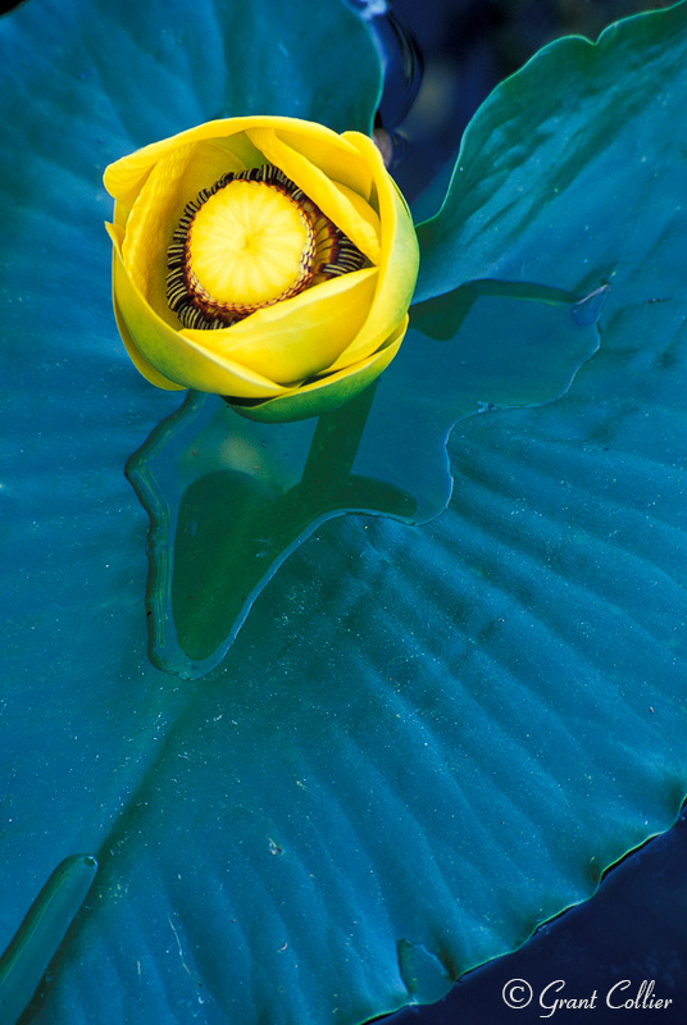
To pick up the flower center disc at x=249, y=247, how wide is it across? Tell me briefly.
I'd put it at 2.5 cm.

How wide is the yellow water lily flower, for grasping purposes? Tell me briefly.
I'd estimate 6.4 cm.

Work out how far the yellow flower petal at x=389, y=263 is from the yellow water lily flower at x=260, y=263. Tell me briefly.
That's roughly 2.5 cm.

